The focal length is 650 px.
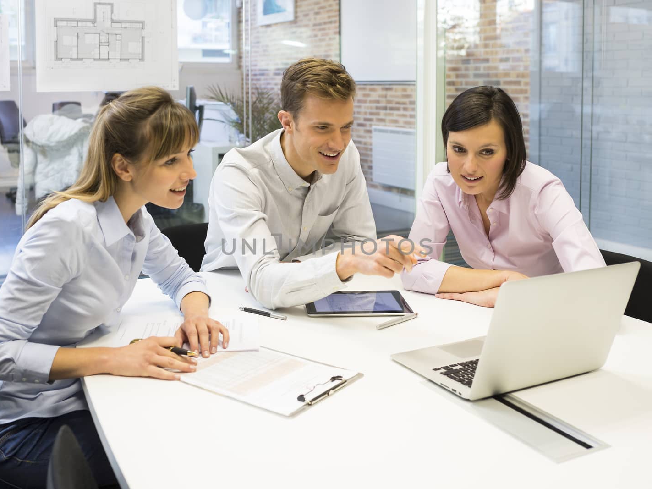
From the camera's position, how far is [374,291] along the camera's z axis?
1.99 meters

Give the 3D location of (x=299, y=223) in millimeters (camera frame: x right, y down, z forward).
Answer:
(-95, -75, 2314)

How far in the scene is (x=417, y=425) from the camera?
115 centimetres

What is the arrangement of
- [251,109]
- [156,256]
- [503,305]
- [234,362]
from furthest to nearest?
1. [251,109]
2. [156,256]
3. [234,362]
4. [503,305]

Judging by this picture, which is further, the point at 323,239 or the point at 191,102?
the point at 191,102

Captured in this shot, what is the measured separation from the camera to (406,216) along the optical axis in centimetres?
448

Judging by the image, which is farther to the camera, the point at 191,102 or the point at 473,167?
the point at 191,102

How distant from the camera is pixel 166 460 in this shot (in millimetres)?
1043

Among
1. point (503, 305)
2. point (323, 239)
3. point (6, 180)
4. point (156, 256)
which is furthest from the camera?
point (6, 180)

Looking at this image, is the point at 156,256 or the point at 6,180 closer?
the point at 156,256

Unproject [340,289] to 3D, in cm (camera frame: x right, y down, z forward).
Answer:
(4, 13, 191)

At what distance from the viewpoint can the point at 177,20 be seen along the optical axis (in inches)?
137

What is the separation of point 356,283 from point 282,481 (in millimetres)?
1197

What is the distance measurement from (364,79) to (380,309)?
9.22 feet

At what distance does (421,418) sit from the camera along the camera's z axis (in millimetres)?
1184

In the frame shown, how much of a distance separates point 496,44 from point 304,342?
2.97m

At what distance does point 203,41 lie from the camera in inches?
141

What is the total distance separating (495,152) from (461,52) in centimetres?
228

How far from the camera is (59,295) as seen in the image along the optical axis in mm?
1491

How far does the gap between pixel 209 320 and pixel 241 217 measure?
497mm

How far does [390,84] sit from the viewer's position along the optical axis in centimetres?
432

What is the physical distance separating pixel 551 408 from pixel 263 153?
1.32 meters

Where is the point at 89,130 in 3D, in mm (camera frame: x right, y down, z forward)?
(-1215, -584, 3331)
